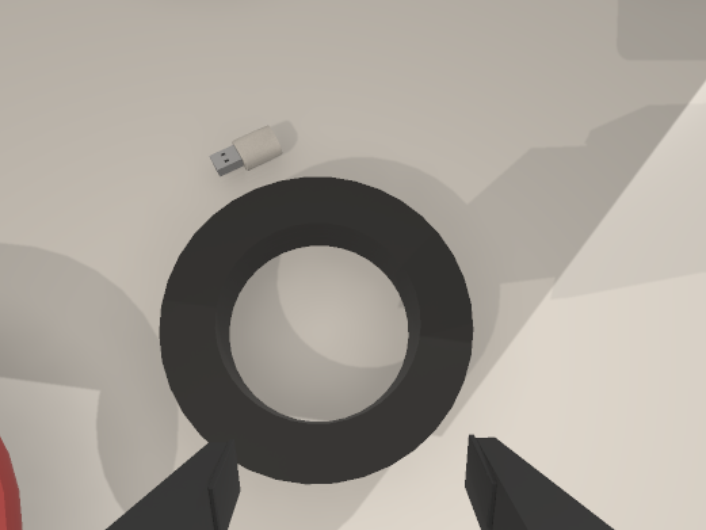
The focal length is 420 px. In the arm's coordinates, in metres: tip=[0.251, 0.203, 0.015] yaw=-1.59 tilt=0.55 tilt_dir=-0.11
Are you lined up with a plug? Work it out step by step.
Plug: pixel (247, 152)
Going straight down, the gripper lands at: (343, 445)
Gap right in the picture ≈ -0.039 m
Gap up in the picture ≈ 0.123 m
Picture right, in the arm's axes = (cos(yaw), sin(yaw)) = (cos(-1.59), sin(-1.59)) = (-0.019, -1.000)
Picture up, in the arm's axes = (-sin(yaw), cos(yaw)) = (1.000, -0.019)
Move = gap right × picture right + gap up × picture up = -0.039 × (-0.019, -1.000) + 0.123 × (1.000, -0.019) = (0.124, 0.037) m
Target = tip + move = (0.251, 0.203) + (0.124, 0.037) = (0.375, 0.240) m
Distance to move = √(0.124² + 0.037²) = 0.129 m
Lined up (within 0.02 m)? 0.129 ≥ 0.02, so no
